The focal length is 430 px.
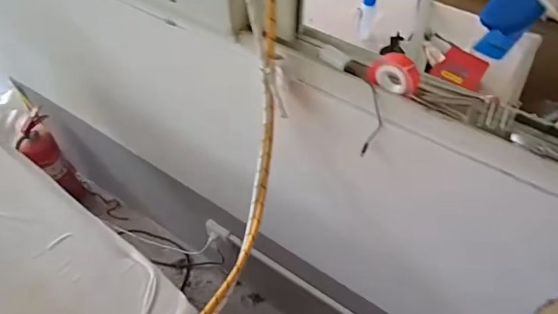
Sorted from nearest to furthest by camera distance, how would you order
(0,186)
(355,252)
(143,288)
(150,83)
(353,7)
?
(143,288)
(0,186)
(355,252)
(150,83)
(353,7)

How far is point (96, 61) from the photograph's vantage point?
1301 millimetres

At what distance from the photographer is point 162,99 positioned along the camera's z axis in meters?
1.415

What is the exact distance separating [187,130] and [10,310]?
0.744 m

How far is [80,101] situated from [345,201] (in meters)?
0.968

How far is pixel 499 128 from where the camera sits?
0.589 metres

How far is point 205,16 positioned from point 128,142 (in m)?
0.823

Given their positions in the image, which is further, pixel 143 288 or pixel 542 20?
pixel 542 20

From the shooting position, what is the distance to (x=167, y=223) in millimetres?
1788

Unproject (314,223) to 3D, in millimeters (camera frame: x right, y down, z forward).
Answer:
(85, 162, 1028)

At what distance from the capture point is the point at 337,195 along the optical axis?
95.6 cm

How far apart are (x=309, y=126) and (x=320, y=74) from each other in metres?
0.141

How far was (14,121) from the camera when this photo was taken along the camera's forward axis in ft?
6.426

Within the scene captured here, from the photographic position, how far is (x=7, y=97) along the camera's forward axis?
2008 mm

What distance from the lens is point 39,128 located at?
160.3 cm

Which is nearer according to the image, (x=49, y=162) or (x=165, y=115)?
(x=165, y=115)

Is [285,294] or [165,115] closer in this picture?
[165,115]

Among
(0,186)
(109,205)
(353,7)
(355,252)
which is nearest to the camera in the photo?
(0,186)

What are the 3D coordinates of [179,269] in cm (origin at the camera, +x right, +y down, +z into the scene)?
(-39.7, 45.0, 170.0)

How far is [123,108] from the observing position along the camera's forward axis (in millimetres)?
1379

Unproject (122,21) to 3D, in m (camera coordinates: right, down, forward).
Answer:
(-0.465, -0.402, 1.261)

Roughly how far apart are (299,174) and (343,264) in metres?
0.304

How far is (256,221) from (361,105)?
0.291 meters
